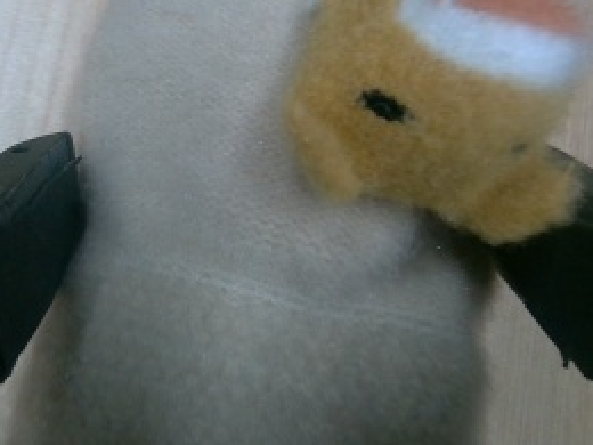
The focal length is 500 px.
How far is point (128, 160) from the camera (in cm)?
7.9
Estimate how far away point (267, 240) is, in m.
0.066
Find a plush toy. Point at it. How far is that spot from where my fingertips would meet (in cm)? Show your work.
Where the fingertips would meet: at (266, 149), depth: about 10.8 cm
Plush toy: at (450, 42), depth: about 5.6 cm
Ahead = object depth - fingertip depth = 5.6 - 10.8 = -5.2 cm
Right of the fingertips: about 1.9 cm
Down from the fingertips: about -1.0 cm
Distance = sqrt(ahead^2 + right^2 + down^2) = sqrt((-5.2)^2 + 1.9^2 + (-1.0)^2) = 5.6 cm
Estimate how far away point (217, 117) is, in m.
0.072
